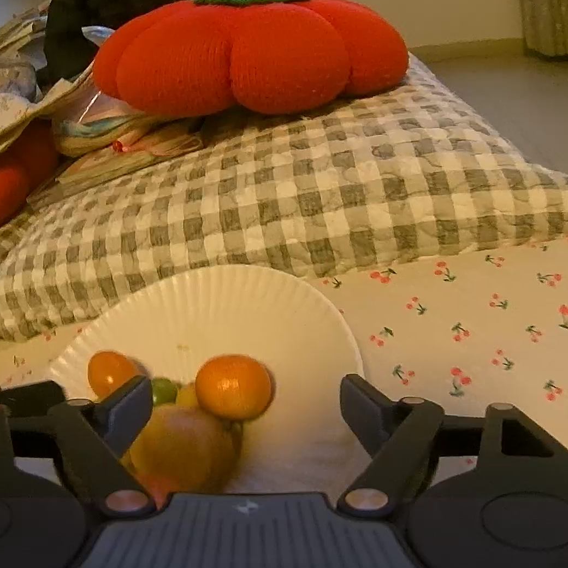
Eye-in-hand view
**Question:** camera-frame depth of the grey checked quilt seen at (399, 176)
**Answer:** 26.2 cm

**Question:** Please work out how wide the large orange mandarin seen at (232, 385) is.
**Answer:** 3.8 cm

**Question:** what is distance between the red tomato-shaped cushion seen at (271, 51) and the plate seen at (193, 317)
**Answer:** 24.2 cm

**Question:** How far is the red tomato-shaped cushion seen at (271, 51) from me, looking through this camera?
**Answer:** 31.7 cm

